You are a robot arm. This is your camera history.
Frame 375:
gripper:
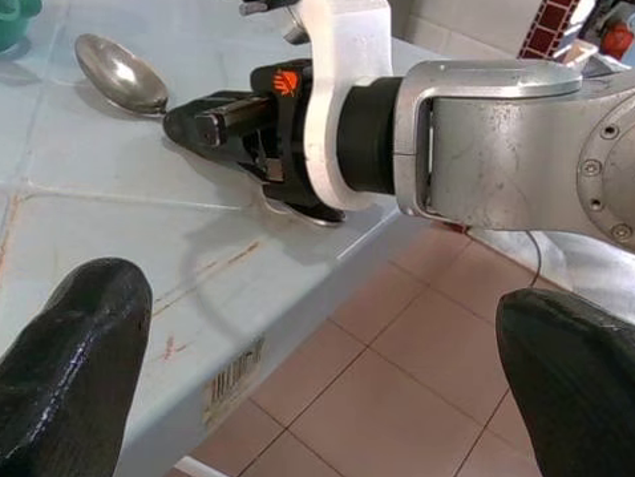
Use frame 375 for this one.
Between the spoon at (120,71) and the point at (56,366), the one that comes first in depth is the point at (56,366).
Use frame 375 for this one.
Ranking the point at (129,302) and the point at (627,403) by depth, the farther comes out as the point at (129,302).
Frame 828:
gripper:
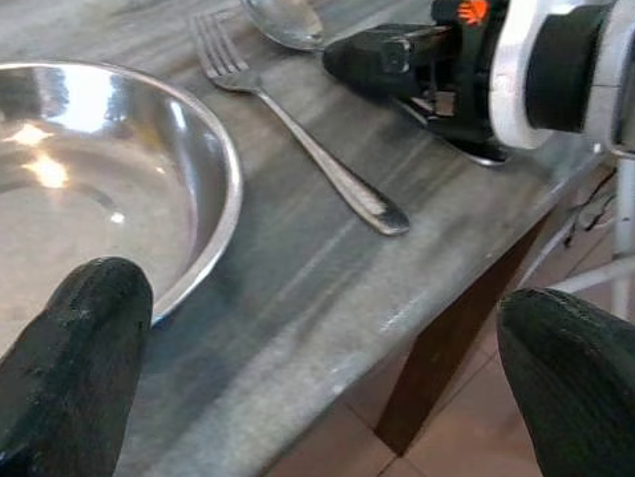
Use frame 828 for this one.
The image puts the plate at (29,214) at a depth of eight inches.
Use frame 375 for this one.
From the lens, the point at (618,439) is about three inches away.
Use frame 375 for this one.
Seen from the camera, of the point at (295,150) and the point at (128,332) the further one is the point at (295,150).
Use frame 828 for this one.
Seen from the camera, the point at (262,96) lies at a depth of eleven inches.
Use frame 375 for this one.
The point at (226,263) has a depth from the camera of nine inches.
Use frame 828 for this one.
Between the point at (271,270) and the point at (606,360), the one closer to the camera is the point at (606,360).
